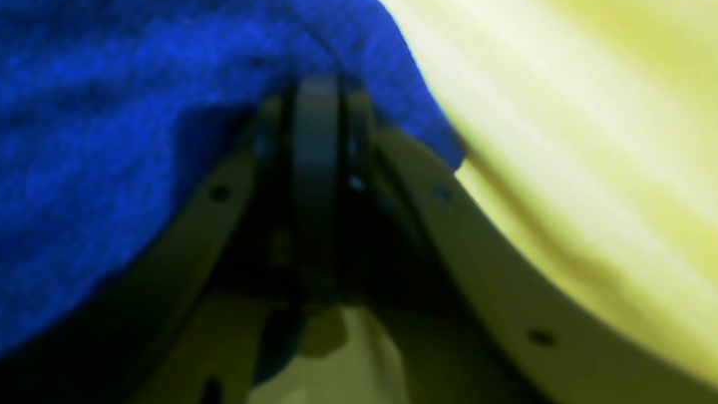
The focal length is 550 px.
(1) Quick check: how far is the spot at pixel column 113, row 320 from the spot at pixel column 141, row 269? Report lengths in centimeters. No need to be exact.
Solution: 1 centimeter
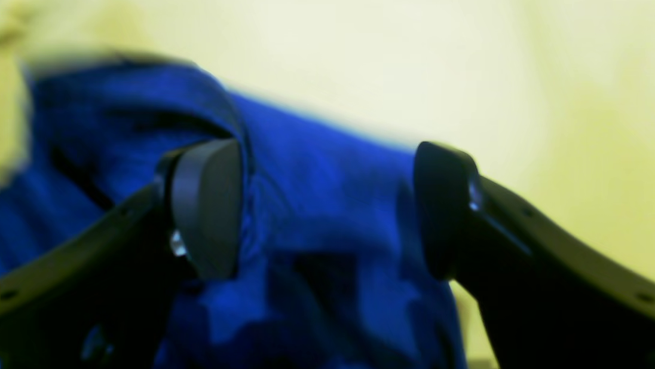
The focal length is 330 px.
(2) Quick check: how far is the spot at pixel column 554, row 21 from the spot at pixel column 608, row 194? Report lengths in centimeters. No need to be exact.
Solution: 10 centimeters
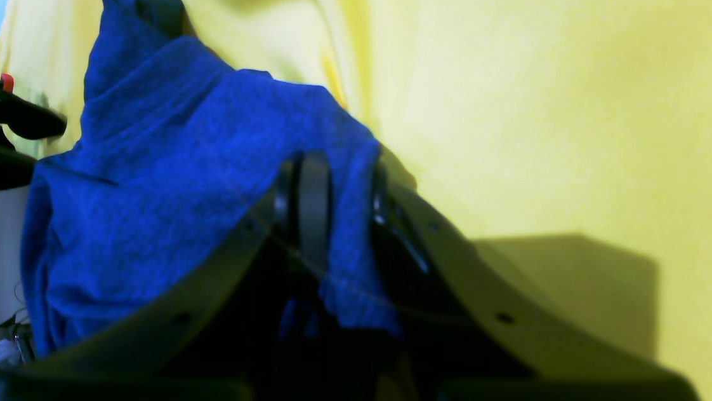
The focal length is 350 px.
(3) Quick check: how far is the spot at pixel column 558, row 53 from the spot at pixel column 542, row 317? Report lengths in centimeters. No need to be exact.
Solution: 8 centimeters
